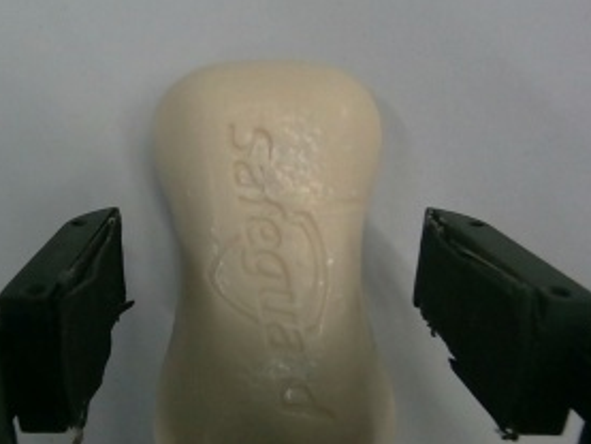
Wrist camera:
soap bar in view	Yes.
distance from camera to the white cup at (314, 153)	Not in view.
